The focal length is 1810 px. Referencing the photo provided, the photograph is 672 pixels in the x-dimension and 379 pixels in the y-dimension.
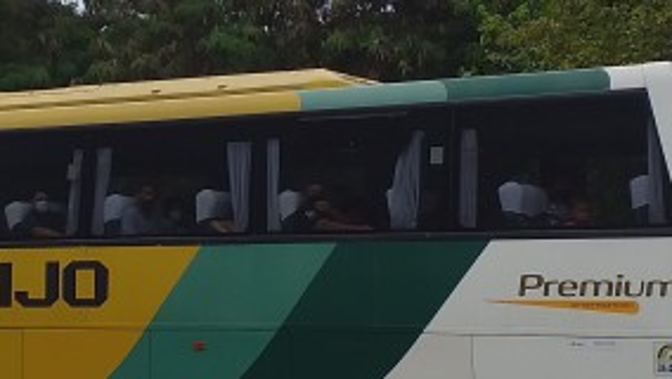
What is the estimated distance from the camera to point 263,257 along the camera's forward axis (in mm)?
14454

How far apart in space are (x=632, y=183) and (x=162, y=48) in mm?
12429

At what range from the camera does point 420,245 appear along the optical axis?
13768mm

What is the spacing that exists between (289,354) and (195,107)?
2.21 meters

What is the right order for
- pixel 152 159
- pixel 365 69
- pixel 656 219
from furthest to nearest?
pixel 365 69
pixel 152 159
pixel 656 219

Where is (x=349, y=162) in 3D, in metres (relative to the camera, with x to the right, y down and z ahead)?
(0.10, -0.21, 14.15)

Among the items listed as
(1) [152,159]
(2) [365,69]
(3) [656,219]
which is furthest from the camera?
(2) [365,69]

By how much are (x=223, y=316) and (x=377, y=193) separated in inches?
66.6

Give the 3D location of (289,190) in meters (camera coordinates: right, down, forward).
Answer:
(-0.37, 0.01, 14.41)

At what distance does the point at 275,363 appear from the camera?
47.4 ft

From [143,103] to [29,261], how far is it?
169 centimetres

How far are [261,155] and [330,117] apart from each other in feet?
2.17

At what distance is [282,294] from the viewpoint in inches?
566

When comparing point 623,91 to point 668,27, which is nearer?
point 623,91

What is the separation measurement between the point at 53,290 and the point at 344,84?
3.06m

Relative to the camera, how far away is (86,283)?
15290mm

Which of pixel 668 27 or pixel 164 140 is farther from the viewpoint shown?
pixel 668 27

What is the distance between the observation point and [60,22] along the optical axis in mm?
26065

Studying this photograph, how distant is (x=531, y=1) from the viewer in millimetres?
21333

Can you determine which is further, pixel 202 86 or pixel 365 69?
pixel 365 69

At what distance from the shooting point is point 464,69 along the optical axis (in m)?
23.1

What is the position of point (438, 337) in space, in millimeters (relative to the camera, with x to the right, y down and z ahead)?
(777, 1116, 13709)

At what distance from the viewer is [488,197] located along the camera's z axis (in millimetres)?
13498
